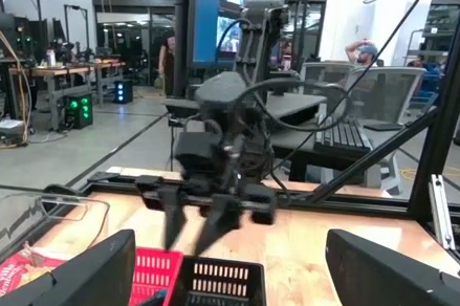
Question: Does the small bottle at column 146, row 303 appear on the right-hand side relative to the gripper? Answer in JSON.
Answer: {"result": false}

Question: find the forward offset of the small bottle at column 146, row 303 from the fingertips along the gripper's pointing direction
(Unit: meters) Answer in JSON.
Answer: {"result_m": 0.268}

